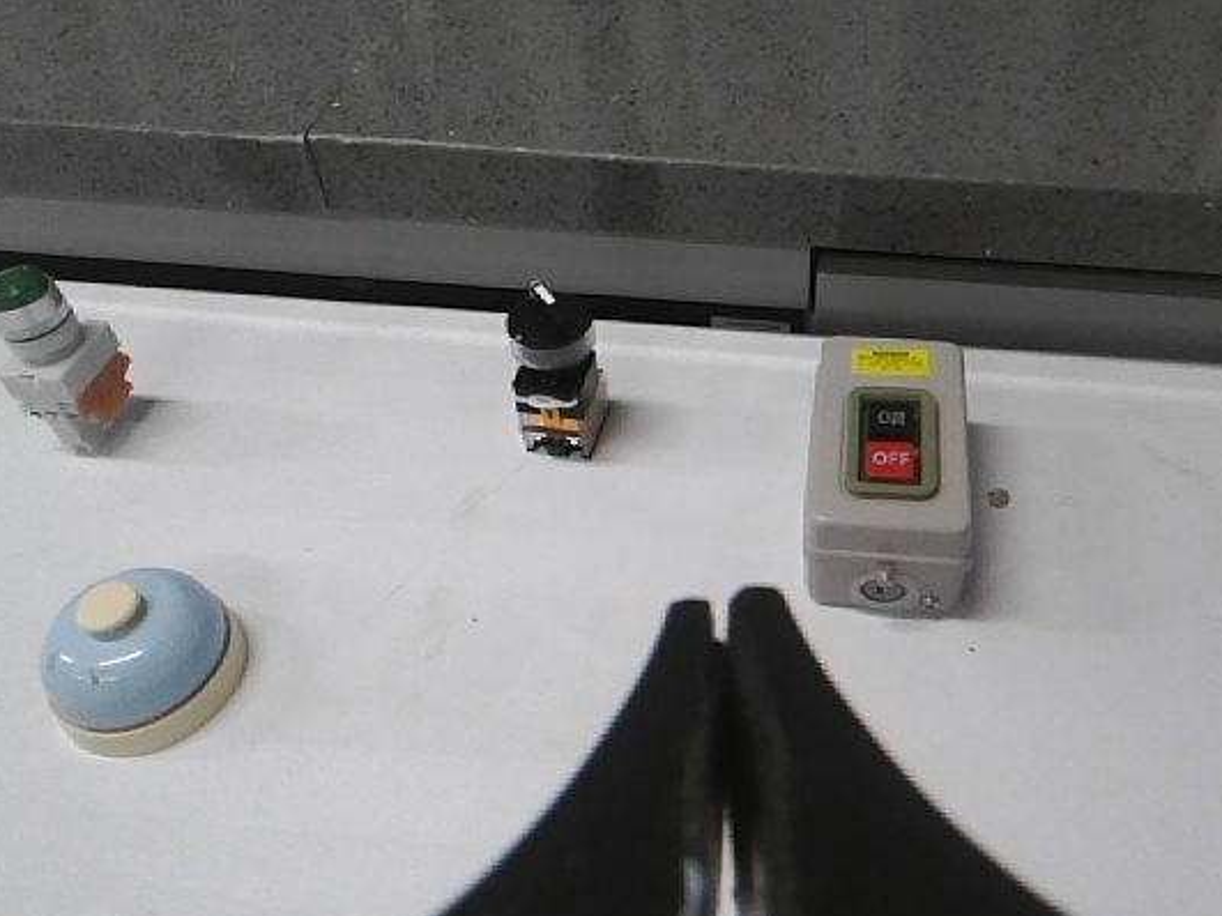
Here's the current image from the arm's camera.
The true width of the grey switch box is 5.6cm.
From the viewpoint of this photo, the grey switch box is 39.6cm away.
The longest visible dimension of the grey switch box is 10.7cm.
